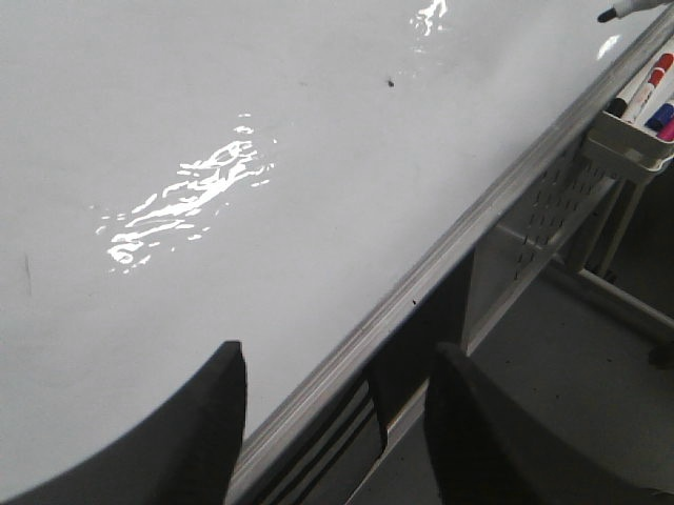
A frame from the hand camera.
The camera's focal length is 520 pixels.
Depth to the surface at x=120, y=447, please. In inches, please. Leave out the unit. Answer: 2.8
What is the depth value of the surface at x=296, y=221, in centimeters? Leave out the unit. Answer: 27.1
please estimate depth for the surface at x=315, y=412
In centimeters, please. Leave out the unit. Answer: 27.2
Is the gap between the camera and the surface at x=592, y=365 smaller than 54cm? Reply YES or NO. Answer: NO.
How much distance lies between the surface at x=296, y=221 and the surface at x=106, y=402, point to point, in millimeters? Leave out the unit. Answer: 120
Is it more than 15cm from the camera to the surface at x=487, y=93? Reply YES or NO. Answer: YES.
